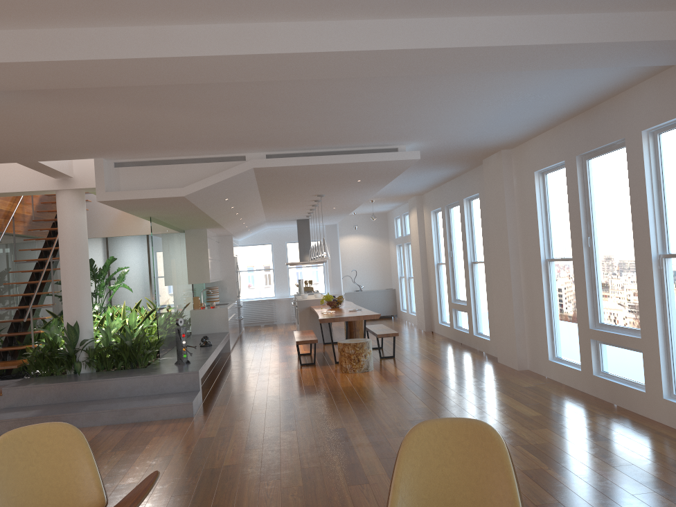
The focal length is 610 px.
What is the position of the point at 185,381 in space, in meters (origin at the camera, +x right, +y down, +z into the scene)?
(-1.70, 1.42, 6.85)

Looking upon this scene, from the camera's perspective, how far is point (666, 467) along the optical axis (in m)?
3.91

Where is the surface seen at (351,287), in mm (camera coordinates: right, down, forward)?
(352, 893, 15987)

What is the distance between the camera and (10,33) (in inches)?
128

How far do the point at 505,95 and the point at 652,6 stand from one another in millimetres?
1501

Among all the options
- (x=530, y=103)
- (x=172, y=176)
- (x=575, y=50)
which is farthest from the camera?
(x=172, y=176)

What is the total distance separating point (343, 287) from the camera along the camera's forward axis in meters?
16.0

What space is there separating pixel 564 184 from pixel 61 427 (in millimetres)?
5307

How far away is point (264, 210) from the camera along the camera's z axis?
11128mm

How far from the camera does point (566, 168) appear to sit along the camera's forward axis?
6164 millimetres

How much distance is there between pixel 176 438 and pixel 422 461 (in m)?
3.48

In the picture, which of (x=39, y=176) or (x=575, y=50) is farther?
(x=39, y=176)

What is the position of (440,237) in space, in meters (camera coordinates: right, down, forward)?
(1.92, -0.31, 11.53)

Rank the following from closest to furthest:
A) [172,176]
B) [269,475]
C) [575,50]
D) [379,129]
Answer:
[575,50] → [269,475] → [379,129] → [172,176]

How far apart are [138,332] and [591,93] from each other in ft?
19.7

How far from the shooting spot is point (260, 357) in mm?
10196

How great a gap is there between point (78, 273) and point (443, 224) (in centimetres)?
608

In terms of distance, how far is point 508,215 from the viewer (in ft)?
24.7

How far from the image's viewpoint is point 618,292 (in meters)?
5.50

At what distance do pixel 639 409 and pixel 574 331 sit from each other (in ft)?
4.36

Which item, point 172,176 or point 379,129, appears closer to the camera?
point 379,129

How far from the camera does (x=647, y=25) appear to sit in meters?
3.60

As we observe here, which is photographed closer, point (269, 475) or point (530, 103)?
point (269, 475)
